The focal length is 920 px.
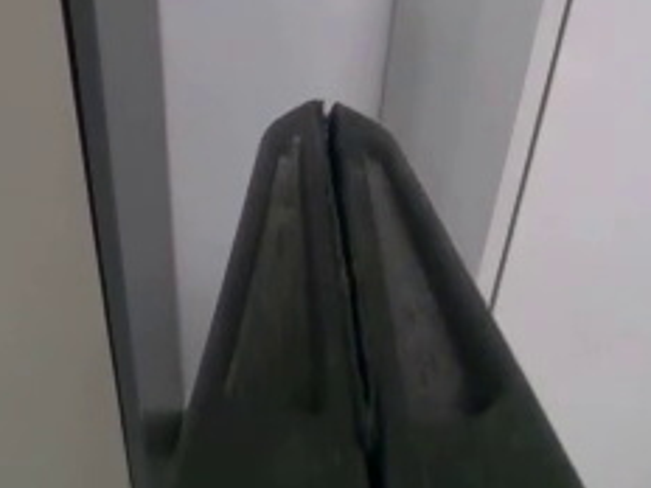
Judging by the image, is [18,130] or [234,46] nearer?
[18,130]

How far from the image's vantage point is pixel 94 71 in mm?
318

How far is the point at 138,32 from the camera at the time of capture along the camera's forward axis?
0.433m

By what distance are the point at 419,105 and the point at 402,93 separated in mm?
46

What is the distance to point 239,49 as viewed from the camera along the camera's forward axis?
0.597 meters

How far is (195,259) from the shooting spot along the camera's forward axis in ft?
2.392

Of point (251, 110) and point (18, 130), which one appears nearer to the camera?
point (18, 130)

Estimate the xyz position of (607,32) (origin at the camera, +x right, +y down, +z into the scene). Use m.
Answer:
(0.099, -0.075, 0.326)

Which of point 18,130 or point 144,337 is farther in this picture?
point 144,337

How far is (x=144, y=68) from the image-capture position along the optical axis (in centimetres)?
46.5

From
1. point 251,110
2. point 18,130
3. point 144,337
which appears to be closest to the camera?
point 18,130

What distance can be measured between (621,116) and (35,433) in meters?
0.318

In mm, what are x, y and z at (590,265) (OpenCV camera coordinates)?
(115, 8, 410)

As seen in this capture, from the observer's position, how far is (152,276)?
1.776 feet

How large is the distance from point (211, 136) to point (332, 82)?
0.095 metres

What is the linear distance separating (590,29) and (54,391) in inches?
11.57

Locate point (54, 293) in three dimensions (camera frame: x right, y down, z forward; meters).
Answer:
(-0.119, 0.021, 0.393)

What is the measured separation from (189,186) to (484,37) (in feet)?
1.123

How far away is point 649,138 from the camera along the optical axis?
362 millimetres

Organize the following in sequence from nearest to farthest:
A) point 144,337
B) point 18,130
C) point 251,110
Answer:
point 18,130 < point 144,337 < point 251,110

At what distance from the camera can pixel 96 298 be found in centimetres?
39.9

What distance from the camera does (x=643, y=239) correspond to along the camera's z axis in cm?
40.2

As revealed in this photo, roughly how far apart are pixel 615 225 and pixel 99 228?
21.6 centimetres
